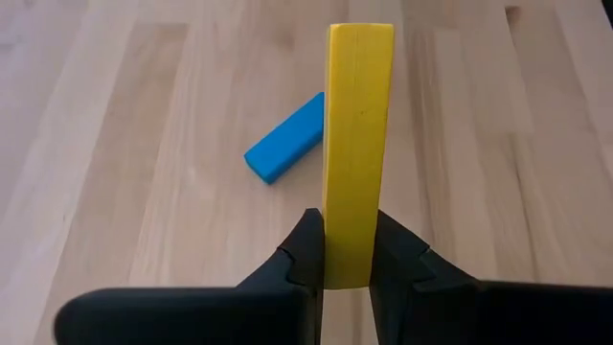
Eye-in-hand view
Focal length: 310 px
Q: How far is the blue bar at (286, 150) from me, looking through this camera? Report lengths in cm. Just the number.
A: 21.2
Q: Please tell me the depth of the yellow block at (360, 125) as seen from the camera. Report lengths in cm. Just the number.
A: 7.6
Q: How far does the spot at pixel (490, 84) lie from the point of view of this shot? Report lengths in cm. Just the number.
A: 25.3
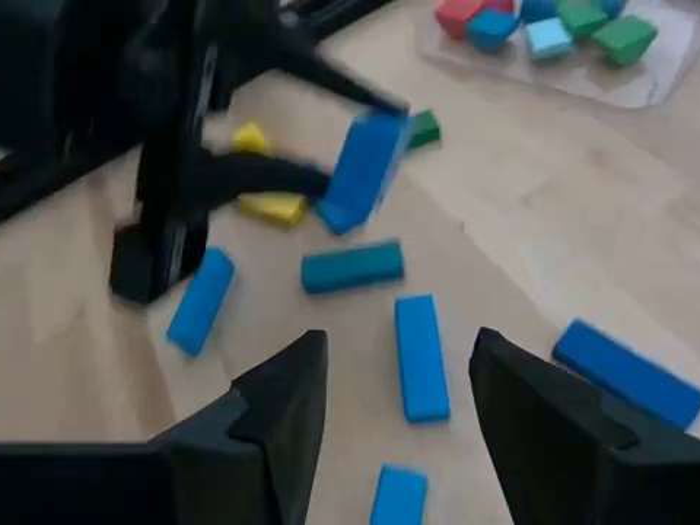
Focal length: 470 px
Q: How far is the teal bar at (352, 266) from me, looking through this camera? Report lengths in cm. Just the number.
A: 32.8
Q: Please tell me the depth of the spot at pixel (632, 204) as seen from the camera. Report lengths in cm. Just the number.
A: 31.2
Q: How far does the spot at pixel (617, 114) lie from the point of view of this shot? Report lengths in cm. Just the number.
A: 35.7
